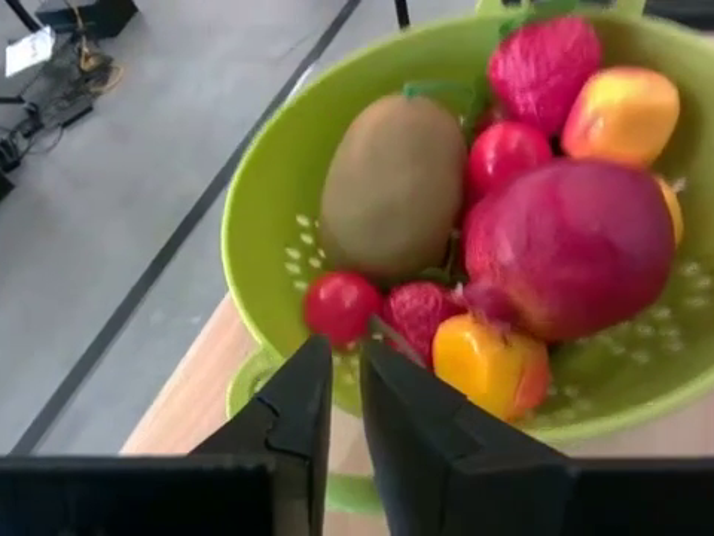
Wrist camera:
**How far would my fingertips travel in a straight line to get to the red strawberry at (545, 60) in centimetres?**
10.8 cm

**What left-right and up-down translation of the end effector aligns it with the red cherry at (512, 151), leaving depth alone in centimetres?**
right 5.4 cm, up 4.0 cm

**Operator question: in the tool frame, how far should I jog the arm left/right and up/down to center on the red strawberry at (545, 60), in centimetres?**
right 6.2 cm, up 6.6 cm

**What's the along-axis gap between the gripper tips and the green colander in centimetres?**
1.3 cm

